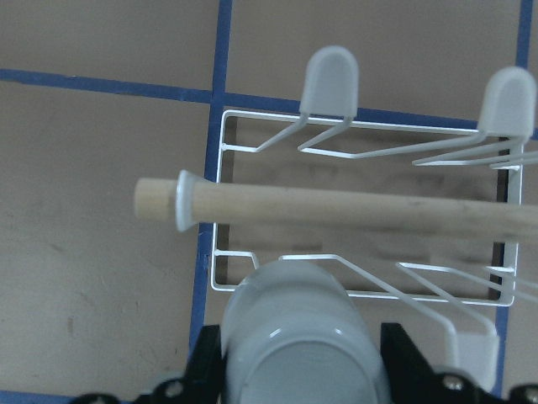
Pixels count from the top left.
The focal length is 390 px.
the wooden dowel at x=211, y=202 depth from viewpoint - 12.0 cm
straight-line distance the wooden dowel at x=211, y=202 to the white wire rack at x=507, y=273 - 27.2 cm
